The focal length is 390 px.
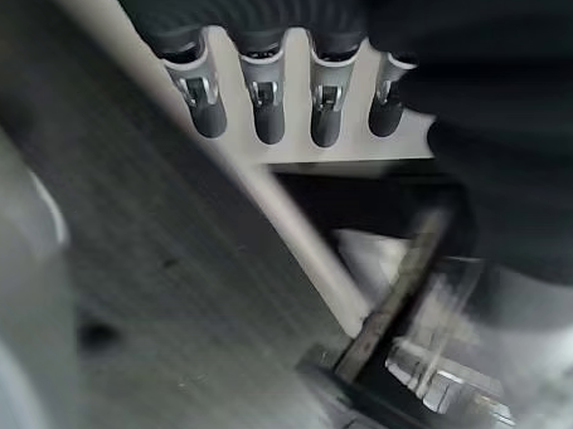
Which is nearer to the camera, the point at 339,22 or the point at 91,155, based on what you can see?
the point at 339,22

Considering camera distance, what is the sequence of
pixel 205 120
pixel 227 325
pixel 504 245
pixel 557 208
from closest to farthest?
pixel 557 208 → pixel 504 245 → pixel 205 120 → pixel 227 325

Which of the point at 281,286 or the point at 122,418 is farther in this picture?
the point at 281,286

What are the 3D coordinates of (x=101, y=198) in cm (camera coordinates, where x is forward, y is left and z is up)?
(65.6, 28.9, 2.6)

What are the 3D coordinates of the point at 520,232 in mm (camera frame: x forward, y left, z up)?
(83, -53, -4)

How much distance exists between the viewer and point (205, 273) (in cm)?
78.4

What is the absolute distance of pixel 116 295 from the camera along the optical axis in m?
0.687

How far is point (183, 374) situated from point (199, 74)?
0.749m

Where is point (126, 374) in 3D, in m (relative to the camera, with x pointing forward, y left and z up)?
(0.714, 0.274, -0.278)

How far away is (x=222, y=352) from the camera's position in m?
0.826

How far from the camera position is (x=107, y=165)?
656 mm

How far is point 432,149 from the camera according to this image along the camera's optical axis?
3.75 inches

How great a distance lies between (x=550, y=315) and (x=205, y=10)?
12.7 centimetres

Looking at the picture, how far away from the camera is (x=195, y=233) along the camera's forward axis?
0.761 meters

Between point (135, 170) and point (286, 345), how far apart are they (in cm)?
52.3

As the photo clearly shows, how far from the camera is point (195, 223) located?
2.490 feet

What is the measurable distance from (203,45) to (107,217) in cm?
60.1

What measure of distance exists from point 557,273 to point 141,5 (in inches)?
4.43

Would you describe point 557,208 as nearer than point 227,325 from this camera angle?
Yes

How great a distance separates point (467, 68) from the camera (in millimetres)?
65

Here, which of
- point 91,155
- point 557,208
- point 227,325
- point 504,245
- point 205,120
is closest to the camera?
point 557,208

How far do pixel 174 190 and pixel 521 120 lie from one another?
707 millimetres

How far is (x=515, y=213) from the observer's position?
79mm
